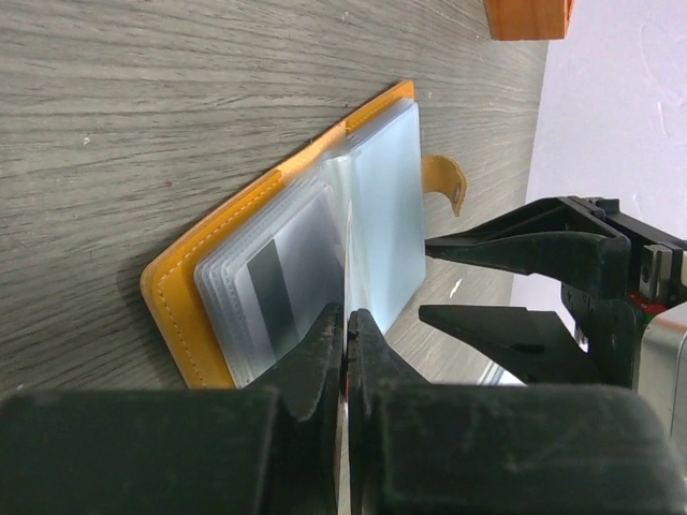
| the surface at (618, 113) observed depth (mm) | 529 |
| estimated depth of the surface at (286, 282) (mm) | 137 |
| the surface at (456, 274) depth (mm) | 357 |
